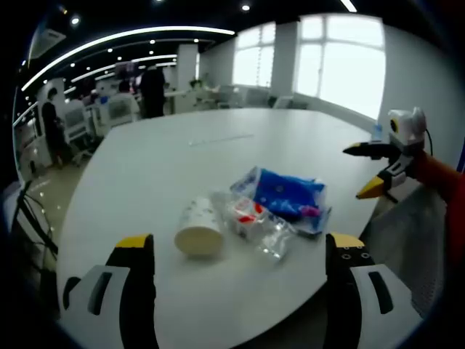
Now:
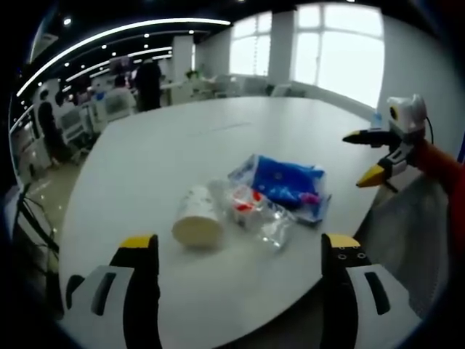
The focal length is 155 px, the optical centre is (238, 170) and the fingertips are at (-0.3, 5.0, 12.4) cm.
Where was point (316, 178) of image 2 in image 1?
[316, 191]
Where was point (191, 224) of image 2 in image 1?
[193, 234]
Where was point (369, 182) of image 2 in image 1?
[369, 194]
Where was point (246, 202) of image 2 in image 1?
[248, 214]
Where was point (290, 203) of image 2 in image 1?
[291, 215]
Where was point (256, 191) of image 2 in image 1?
[257, 204]
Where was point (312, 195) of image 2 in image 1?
[312, 208]
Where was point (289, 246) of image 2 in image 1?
[289, 258]
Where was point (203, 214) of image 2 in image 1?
[205, 225]
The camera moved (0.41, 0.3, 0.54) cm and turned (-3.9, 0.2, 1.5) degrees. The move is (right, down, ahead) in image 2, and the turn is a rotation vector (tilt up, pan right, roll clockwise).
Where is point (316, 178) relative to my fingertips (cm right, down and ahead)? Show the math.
Same point in image 1: (316, 191)
Lens distortion: small
Without the rotation = (316, 191) rotated by (3.9, -0.2, -1.5) degrees = (315, 178)
Disparity in x = 315 − 316 = -1 px, too small to triangulate
Depth by eye ≈ 26.7 cm
Right of the camera ≈ 14.8 cm
Down from the camera ≈ 1.5 cm
From the fingertips = (right, down, depth) − fingertips = (14.8, 1.5, 26.7) − (-0.3, 5.0, 12.4) = (15.1, -3.5, 14.3) cm
If I closed now, would that point be between the fingertips? no
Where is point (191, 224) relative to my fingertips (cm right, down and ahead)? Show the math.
Same point in image 1: (193, 234)
Lens distortion: small
Without the rotation = (193, 234) rotated by (3.9, -0.2, -1.5) degrees = (195, 223)
Disparity in x = 195 − 191 = 4 px, too small to triangulate
Depth by eye ≈ 18.8 cm
Right of the camera ≈ -6.2 cm
Down from the camera ≈ 7.0 cm
From the fingertips = (right, down, depth) − fingertips = (-6.2, 7.0, 18.8) − (-0.3, 5.0, 12.4) = (-5.9, 2.0, 6.4) cm
If I closed now, would that point be between the fingertips? no
